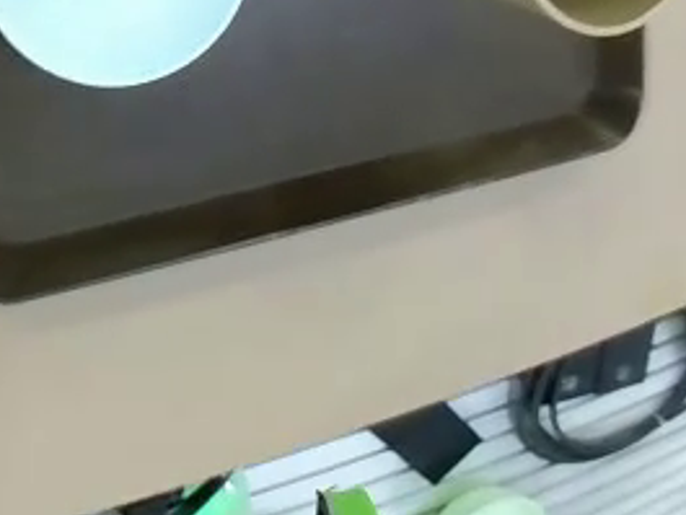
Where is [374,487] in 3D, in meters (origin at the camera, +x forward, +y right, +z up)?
(0.799, 0.030, -0.199)

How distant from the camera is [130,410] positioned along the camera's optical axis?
0.509m

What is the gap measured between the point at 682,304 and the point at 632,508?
1.329ft

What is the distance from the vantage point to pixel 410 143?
50.4 centimetres

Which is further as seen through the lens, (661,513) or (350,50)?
(661,513)

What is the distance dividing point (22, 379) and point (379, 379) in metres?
0.212

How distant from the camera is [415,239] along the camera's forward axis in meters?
0.536

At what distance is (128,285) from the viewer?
0.478 metres

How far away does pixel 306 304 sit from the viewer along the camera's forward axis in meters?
0.525

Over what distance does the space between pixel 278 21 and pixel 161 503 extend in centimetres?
38.7

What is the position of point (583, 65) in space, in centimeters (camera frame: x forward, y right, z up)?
(53.2, 14.3, 10.9)

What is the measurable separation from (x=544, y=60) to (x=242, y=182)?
0.187 m

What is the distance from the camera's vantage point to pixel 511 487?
34.25 inches

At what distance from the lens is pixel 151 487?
21.16 inches

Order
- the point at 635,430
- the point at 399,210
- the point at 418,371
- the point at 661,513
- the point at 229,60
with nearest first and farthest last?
the point at 229,60 < the point at 399,210 < the point at 418,371 < the point at 635,430 < the point at 661,513

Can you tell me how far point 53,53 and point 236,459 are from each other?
0.284 meters

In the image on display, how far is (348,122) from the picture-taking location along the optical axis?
0.485m

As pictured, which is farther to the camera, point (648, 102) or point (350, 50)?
point (648, 102)

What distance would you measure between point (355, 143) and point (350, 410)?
17.1 centimetres

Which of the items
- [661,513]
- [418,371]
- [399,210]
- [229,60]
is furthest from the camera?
[661,513]

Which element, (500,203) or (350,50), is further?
(500,203)

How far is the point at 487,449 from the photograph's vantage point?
0.836m

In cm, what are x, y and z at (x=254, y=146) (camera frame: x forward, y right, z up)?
(47.0, -4.4, 5.6)
